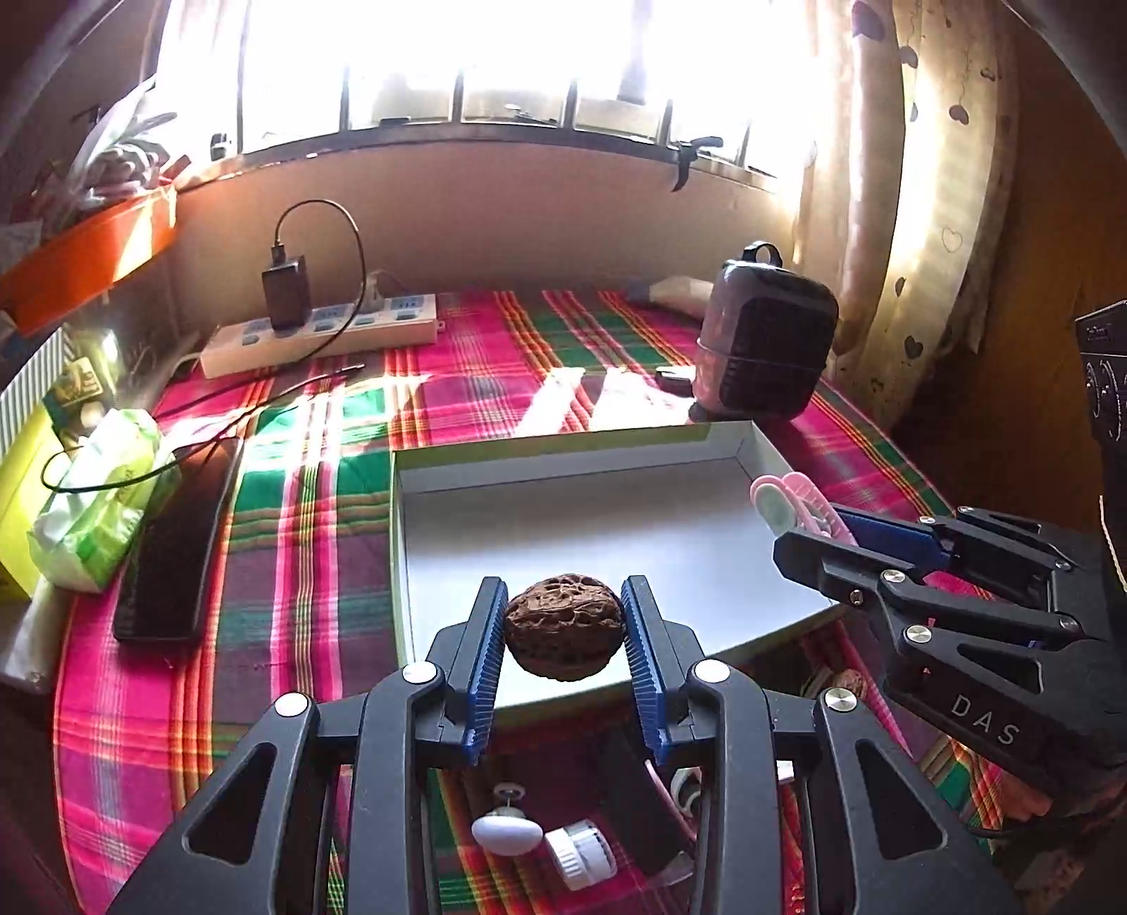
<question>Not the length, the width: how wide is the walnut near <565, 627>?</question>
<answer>1.2 inches</answer>
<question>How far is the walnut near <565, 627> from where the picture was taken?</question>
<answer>3.9 inches</answer>
